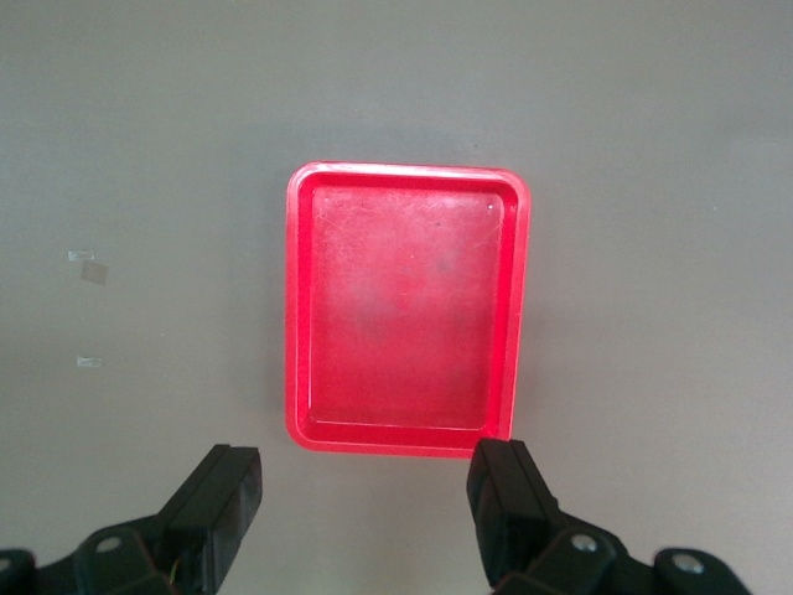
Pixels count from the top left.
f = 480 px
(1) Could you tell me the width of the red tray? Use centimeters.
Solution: 26.4
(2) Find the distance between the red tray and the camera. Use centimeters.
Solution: 55.9
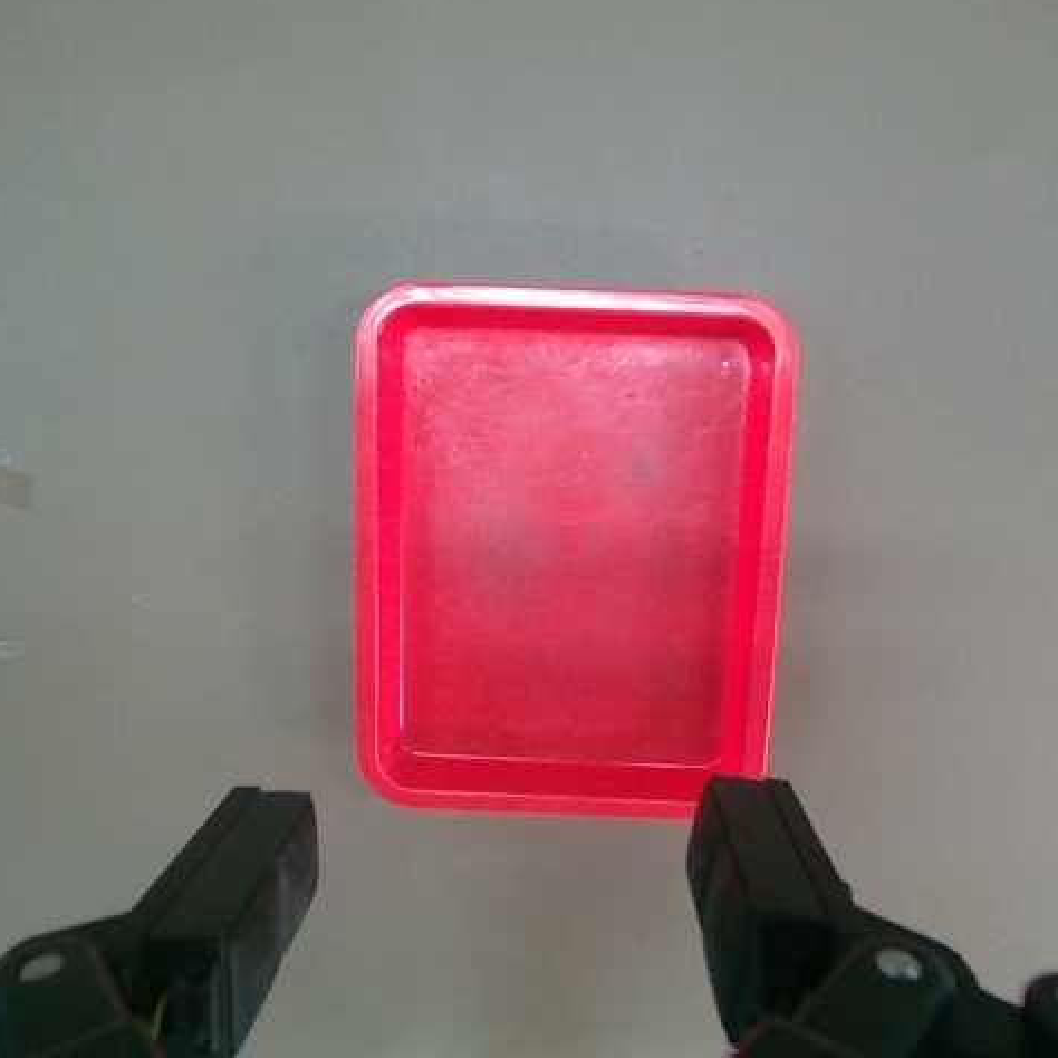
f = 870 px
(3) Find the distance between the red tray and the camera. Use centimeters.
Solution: 55.7
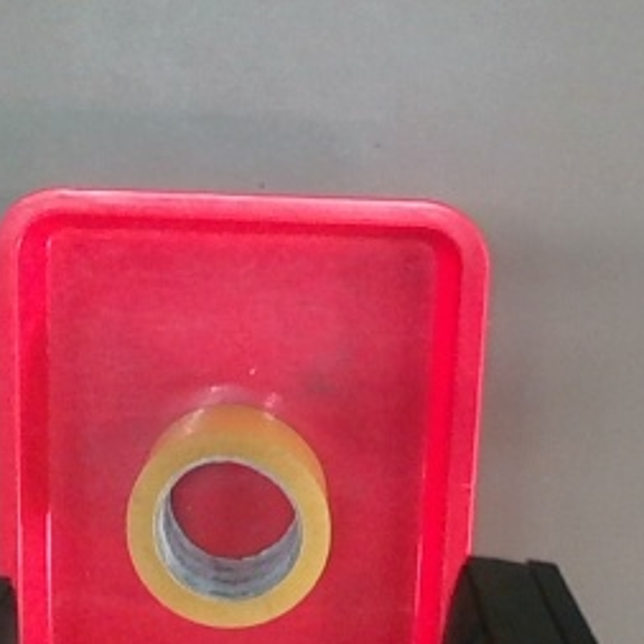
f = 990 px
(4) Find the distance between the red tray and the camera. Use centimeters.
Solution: 56.3
